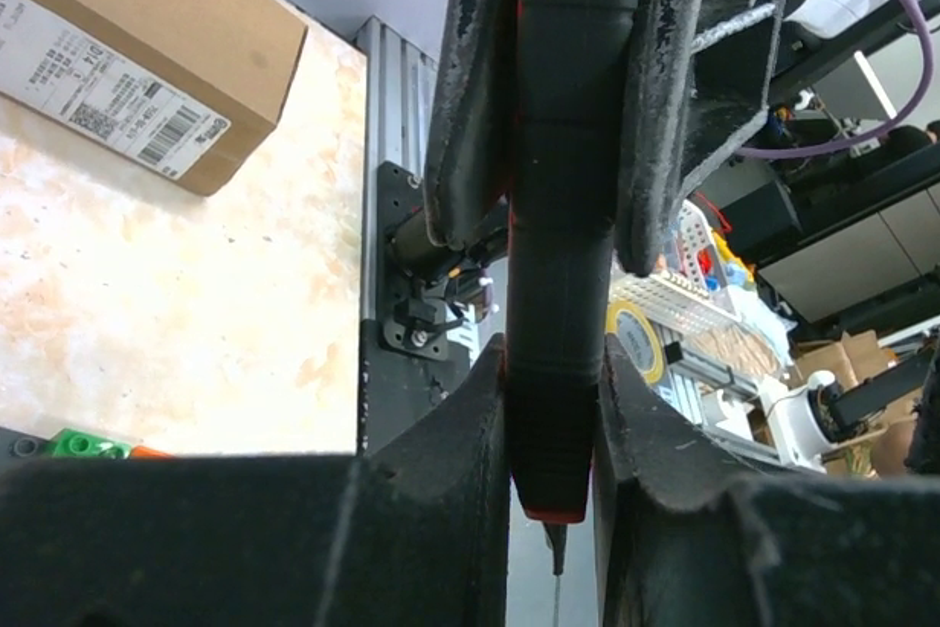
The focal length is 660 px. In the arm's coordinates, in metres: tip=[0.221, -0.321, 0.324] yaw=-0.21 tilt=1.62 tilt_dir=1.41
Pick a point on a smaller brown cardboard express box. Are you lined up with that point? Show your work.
Smaller brown cardboard express box: at (77, 5)
Going straight down, the gripper lands at: (66, 625)
Gap right in the image ≈ -0.152 m
Gap up in the image ≈ 0.250 m
Image right, in the arm's axes = (cos(yaw), sin(yaw)) = (cos(-0.21), sin(-0.21)) = (0.978, -0.208)
Image up, in the arm's axes = (-sin(yaw), cos(yaw)) = (0.208, 0.978)
Move = gap right · image right + gap up · image up = -0.152 · (0.978, -0.208) + 0.250 · (0.208, 0.978) = (-0.097, 0.276) m
Goal = tip + move = (0.221, -0.321) + (-0.097, 0.276) = (0.124, -0.045) m
Length of the move = √((-0.097)² + 0.276²) = 0.293 m
Lined up (within 0.02 m)? 0.293 ≥ 0.02, so no
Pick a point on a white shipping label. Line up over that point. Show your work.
White shipping label: at (22, 51)
Going straight down, the gripper lands at: (66, 625)
Gap right in the image ≈ -0.163 m
Gap up in the image ≈ 0.247 m
Image right, in the arm's axes = (cos(yaw), sin(yaw)) = (cos(-0.21), sin(-0.21)) = (0.978, -0.208)
Image up, in the arm's axes = (-sin(yaw), cos(yaw)) = (0.208, 0.978)
Move = gap right · image right + gap up · image up = -0.163 · (0.978, -0.208) + 0.247 · (0.208, 0.978) = (-0.108, 0.275) m
Goal = tip + move = (0.221, -0.321) + (-0.108, 0.275) = (0.113, -0.046) m
Length of the move = √((-0.108)² + 0.275²) = 0.295 m
Already lined up (within 0.02 m)? 0.295 ≥ 0.02, so no
